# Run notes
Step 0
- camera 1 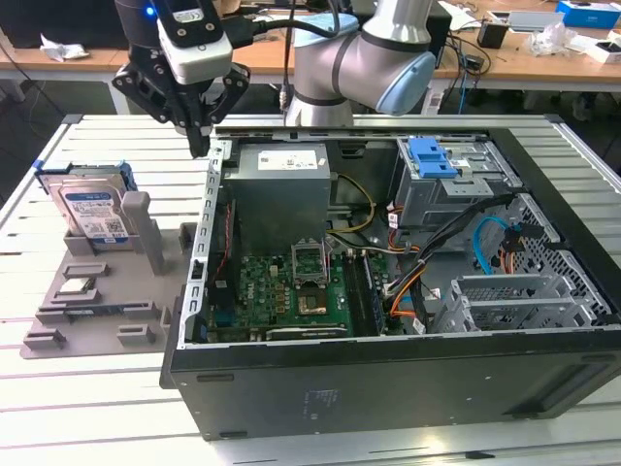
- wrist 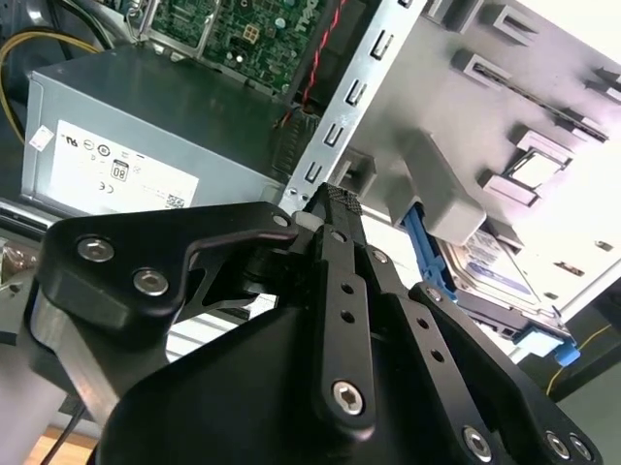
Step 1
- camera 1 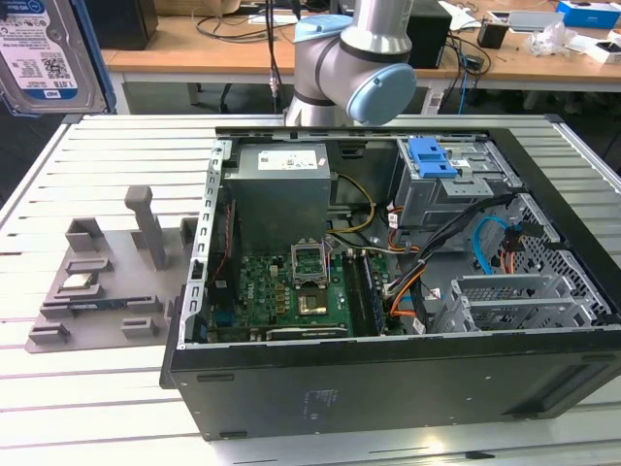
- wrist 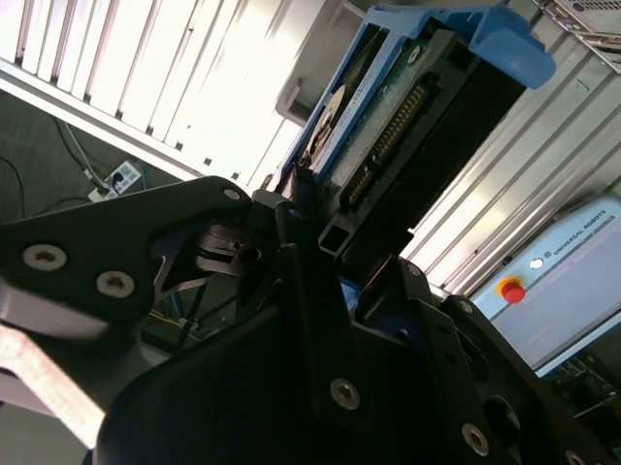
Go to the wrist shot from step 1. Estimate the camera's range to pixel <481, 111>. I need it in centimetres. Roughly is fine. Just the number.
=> 10
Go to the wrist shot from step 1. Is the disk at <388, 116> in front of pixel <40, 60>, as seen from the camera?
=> Yes
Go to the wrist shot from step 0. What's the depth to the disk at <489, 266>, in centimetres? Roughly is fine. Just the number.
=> 30
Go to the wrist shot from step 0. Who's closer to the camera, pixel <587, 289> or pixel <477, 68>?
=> pixel <477, 68>
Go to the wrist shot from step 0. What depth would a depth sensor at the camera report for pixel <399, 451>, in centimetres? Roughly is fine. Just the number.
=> 7
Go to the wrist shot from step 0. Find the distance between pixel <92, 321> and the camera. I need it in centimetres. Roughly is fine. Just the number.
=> 7
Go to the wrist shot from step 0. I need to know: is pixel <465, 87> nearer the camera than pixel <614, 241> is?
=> Yes
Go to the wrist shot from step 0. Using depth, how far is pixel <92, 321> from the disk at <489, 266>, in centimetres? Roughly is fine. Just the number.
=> 30
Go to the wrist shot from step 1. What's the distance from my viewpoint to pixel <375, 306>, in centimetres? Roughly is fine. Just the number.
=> 12
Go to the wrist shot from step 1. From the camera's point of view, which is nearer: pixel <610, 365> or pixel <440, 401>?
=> pixel <440, 401>
